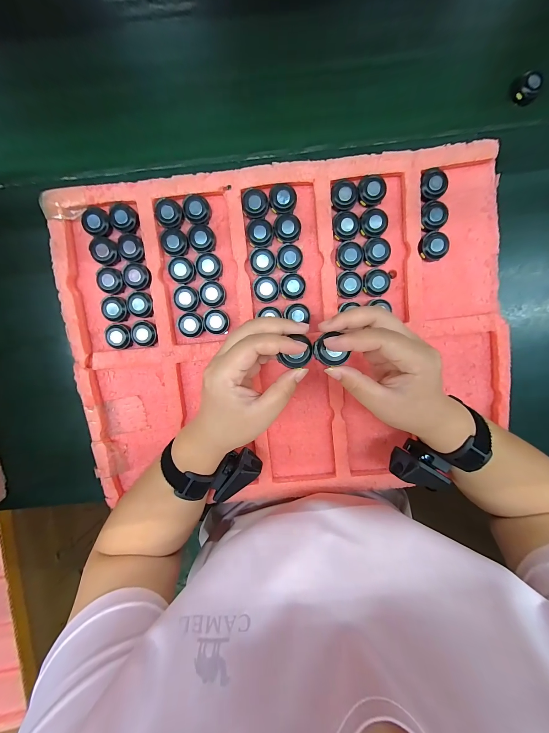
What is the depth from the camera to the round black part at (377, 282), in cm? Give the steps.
Opposite edges: (376, 268), (376, 296)
True span across the view ≈ 3.2 cm
Span in pixels = 296 - 268 = 28 px
Focal length ≈ 260 px
Depth = focal length · true span / span in pixels = 260 · 3.2 / 28 = 29.7 cm
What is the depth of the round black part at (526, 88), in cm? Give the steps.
Opposite edges: (526, 72), (526, 106)
True span across the view ≈ 3.8 cm
Span in pixels = 106 - 72 = 34 px
Depth = focal length · true span / span in pixels = 260 · 3.8 / 34 = 29.1 cm
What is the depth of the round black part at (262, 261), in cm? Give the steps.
Opposite edges: (262, 248), (262, 275)
True span across the view ≈ 3.1 cm
Span in pixels = 275 - 248 = 27 px
Depth = focal length · true span / span in pixels = 260 · 3.1 / 27 = 29.9 cm
